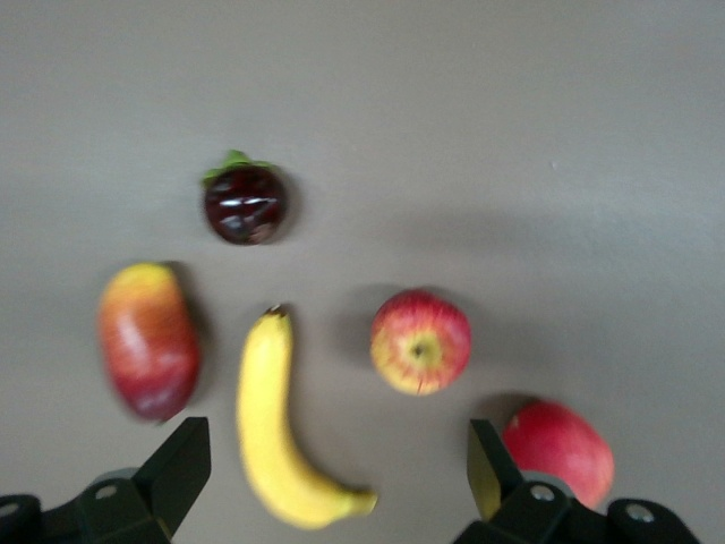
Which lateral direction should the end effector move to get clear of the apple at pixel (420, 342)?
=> Left.
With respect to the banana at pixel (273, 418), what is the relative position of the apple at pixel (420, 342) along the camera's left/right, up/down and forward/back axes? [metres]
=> Right by 0.109 meters, up by 0.065 meters, back by 0.039 meters.
